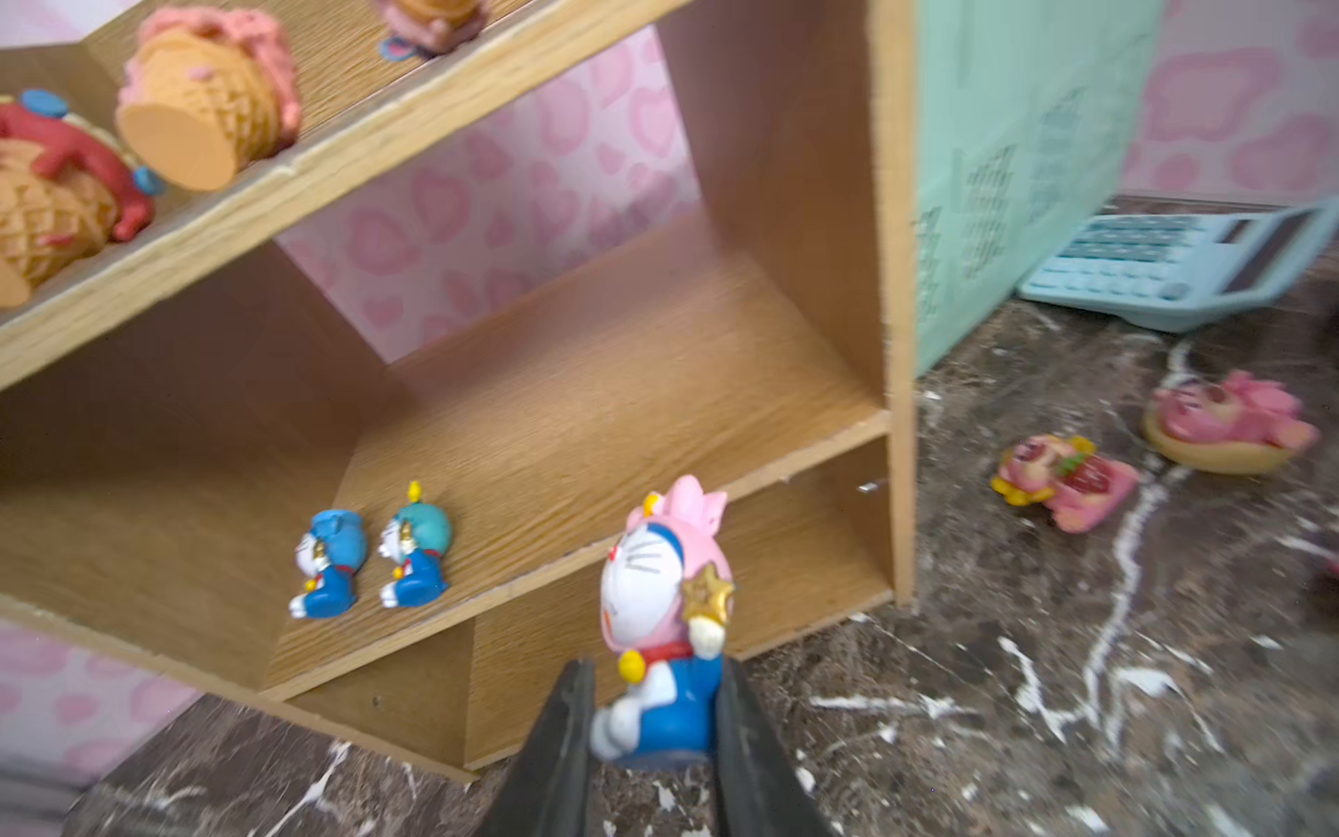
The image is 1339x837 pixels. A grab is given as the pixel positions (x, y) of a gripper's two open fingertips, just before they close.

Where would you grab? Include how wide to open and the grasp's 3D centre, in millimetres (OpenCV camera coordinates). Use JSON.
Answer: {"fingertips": [[381, 575], [468, 544]], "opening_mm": 48, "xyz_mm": [-107, 63, 219]}

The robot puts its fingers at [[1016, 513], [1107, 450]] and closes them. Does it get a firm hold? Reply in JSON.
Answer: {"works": true}

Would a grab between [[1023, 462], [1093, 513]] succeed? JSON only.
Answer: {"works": false, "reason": "slips"}

